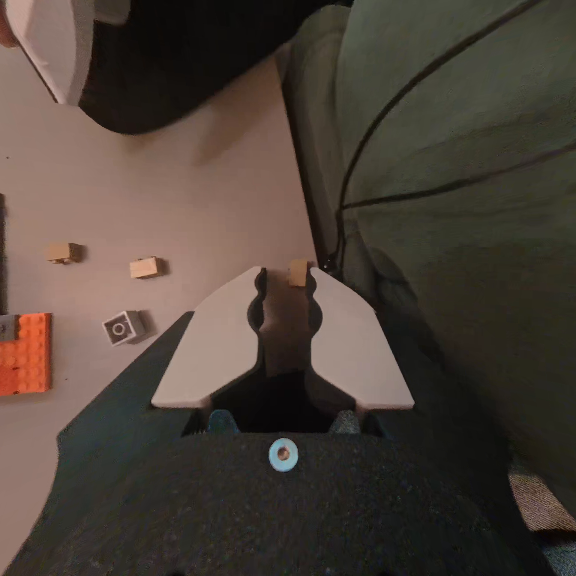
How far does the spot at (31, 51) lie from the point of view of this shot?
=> approx. 3.4 in
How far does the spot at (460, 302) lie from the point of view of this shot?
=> approx. 3.0 in
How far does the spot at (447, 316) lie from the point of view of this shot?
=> approx. 3.2 in
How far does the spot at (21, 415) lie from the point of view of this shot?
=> approx. 6.0 in
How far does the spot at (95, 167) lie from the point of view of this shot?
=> approx. 6.2 in
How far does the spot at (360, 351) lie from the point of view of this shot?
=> approx. 3.1 in
